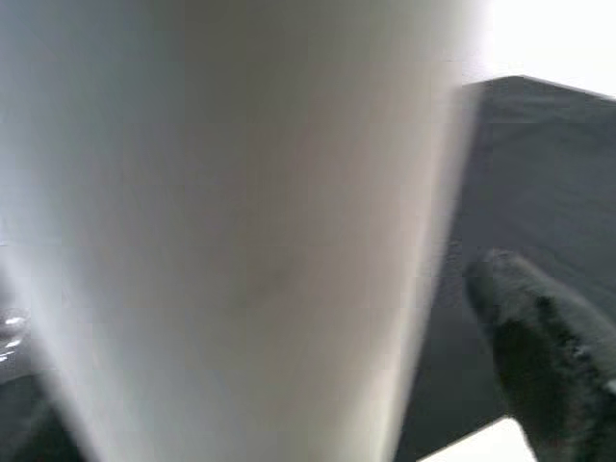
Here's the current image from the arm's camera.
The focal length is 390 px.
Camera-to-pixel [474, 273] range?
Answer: About 94 mm
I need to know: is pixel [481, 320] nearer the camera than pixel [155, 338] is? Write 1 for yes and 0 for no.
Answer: 0
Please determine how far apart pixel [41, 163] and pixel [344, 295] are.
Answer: About 41 mm
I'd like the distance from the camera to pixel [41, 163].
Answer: About 42 mm
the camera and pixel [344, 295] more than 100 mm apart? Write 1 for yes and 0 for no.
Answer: 0
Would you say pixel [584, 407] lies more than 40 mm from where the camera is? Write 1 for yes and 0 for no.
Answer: 1
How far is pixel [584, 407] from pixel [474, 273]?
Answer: About 38 mm
